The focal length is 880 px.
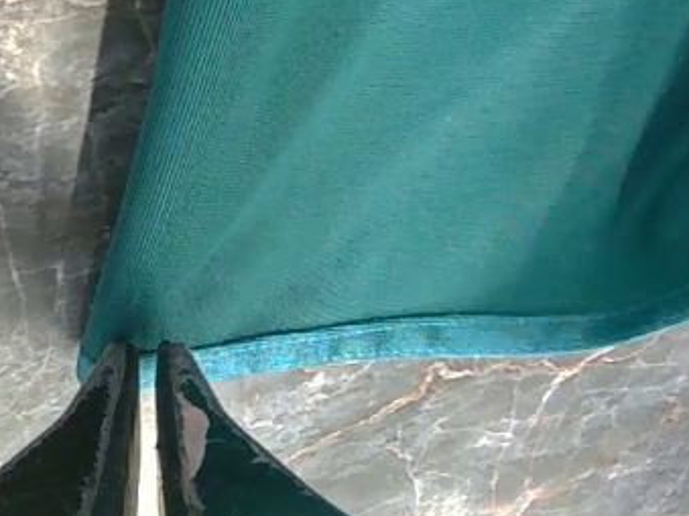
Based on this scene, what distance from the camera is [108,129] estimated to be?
0.13 metres

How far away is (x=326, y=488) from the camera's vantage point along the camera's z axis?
219 mm

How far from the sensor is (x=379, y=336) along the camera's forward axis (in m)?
0.19

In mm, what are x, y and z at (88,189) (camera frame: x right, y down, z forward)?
(-41, -11, 137)

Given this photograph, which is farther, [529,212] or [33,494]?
[529,212]

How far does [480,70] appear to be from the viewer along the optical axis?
0.558 feet

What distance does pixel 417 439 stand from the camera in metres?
0.23

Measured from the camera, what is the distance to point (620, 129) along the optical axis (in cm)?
20.3

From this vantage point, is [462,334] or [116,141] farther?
[462,334]

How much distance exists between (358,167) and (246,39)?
0.04m

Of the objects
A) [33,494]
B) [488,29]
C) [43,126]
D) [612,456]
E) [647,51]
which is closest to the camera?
[33,494]

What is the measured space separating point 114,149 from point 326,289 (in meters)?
0.06

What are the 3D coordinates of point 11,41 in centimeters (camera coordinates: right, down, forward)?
(-4.7, -3.1, 11.7)

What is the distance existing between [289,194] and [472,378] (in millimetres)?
88

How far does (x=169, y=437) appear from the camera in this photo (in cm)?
10.1

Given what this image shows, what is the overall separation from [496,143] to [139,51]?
0.267 ft

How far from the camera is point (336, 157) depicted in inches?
6.36

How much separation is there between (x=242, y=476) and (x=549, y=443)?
19.1 cm

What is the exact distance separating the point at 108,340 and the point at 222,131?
0.04 metres

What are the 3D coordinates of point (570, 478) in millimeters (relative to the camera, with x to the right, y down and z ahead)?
(66, 67, 285)

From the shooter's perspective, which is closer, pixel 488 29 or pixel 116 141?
pixel 116 141

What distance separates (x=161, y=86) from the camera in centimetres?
13.1

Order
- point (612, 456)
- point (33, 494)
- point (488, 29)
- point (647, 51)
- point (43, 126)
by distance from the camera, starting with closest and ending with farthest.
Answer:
1. point (33, 494)
2. point (43, 126)
3. point (488, 29)
4. point (647, 51)
5. point (612, 456)
